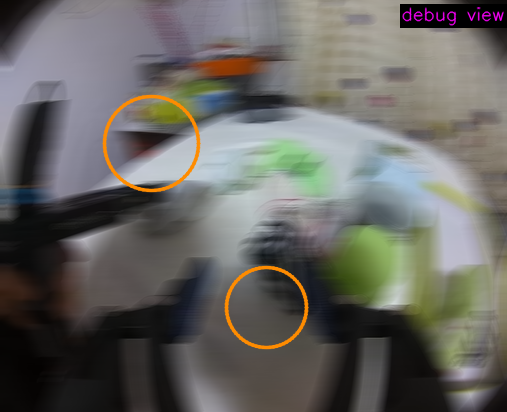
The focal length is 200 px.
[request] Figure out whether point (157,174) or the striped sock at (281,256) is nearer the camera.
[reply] the striped sock at (281,256)
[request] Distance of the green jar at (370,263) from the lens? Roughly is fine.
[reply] about 106mm
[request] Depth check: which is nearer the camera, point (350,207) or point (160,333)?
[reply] point (160,333)
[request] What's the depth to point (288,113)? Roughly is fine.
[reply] about 533mm
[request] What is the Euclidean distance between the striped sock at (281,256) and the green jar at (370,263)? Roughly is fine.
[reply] about 63mm
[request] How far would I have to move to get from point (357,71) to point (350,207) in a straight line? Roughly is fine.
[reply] about 654mm
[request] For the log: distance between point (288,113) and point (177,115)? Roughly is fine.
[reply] about 350mm
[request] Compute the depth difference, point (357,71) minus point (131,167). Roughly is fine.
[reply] about 100mm
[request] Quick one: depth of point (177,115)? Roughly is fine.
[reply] about 540mm
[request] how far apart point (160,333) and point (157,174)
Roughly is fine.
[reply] about 328mm
